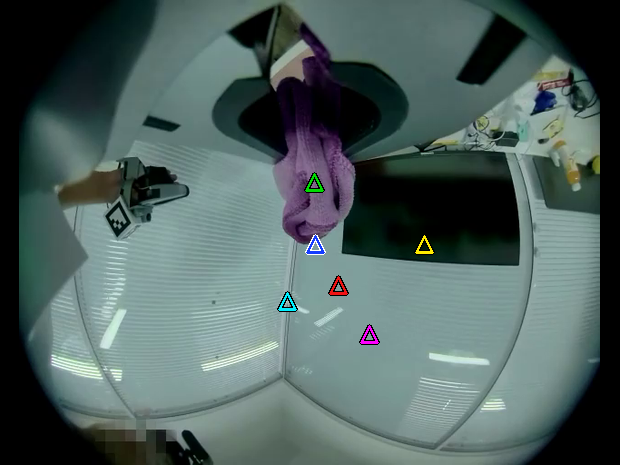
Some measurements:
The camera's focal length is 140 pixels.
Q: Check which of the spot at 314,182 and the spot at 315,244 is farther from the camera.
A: spot at 315,244
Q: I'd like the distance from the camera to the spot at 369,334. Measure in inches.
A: 20.8
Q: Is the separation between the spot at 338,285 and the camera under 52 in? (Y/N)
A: Y
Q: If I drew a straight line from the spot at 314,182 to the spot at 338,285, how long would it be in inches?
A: 27.1
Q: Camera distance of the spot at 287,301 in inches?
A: 35.6
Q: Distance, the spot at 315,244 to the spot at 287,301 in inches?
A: 18.6
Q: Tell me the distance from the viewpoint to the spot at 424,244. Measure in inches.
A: 12.7
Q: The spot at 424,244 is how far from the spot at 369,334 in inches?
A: 19.3
